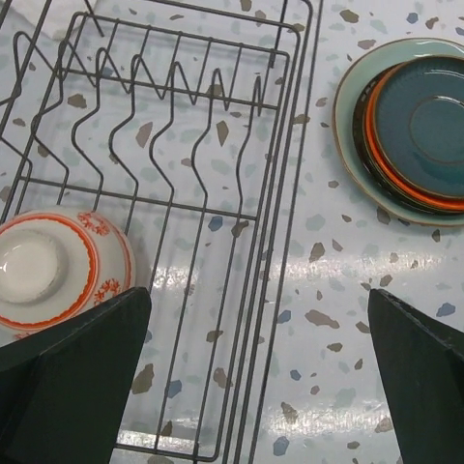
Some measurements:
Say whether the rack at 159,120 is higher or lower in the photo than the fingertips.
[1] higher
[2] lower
[1] higher
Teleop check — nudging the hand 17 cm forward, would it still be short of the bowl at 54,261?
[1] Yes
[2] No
[2] No
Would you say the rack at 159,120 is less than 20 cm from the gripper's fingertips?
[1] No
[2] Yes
[1] No
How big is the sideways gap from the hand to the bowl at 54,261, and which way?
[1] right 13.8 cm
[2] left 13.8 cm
[2] left 13.8 cm
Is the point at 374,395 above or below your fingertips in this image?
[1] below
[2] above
[1] below
